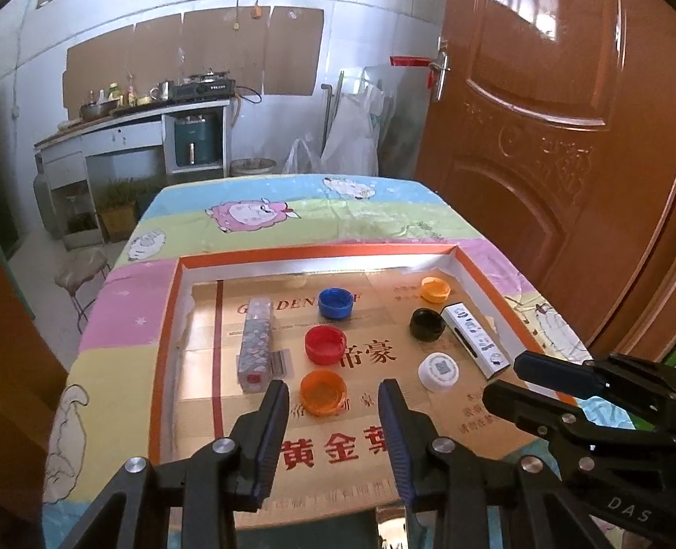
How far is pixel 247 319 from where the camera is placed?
0.709ft

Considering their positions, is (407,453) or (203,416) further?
(203,416)

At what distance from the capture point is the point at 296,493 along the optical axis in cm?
13.8

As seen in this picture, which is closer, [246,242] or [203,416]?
[203,416]

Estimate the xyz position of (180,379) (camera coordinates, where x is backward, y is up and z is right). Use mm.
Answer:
(-185, -72, -113)

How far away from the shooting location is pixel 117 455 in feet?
0.426

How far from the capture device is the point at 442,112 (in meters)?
0.861

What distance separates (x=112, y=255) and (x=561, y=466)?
1.878m

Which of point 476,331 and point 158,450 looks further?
point 476,331

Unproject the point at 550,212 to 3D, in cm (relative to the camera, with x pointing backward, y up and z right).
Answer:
(-54.3, 15.3, 47.2)

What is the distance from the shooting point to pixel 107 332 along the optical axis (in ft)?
0.682

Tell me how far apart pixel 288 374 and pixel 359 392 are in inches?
2.02

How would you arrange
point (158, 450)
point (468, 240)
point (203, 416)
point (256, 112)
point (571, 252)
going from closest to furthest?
point (158, 450)
point (203, 416)
point (468, 240)
point (571, 252)
point (256, 112)

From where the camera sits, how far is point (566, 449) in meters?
0.077

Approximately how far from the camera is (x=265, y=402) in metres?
0.098

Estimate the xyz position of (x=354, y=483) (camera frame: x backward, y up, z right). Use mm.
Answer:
(-147, -123, 10)

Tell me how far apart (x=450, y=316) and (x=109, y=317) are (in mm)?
319

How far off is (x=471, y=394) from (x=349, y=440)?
106 millimetres

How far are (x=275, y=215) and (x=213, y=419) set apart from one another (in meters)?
0.304

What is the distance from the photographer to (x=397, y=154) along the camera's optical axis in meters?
1.534

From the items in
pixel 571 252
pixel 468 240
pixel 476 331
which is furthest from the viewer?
pixel 571 252

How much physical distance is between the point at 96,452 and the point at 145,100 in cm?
203.8

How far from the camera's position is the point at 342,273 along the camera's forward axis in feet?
1.016
